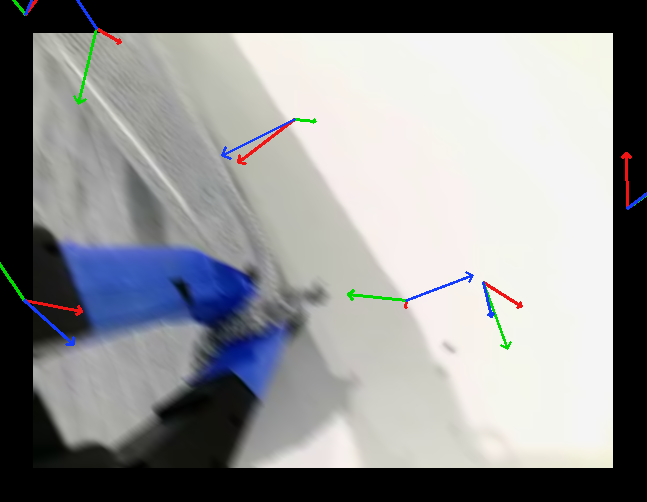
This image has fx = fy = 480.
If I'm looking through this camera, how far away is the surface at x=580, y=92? It's 0.134 m away.
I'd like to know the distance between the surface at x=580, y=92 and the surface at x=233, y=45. I get 0.132 m.
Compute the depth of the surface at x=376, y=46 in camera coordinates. About 0.165 m.
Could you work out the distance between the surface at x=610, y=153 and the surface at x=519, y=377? Approximately 0.069 m.
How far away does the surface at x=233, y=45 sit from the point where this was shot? It's about 0.198 m away.
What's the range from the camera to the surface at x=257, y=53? Around 0.192 m.
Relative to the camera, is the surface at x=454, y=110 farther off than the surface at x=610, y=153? yes
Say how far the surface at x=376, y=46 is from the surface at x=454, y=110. Best guess: 0.037 m.
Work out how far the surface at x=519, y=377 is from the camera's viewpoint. Depth: 0.147 m.
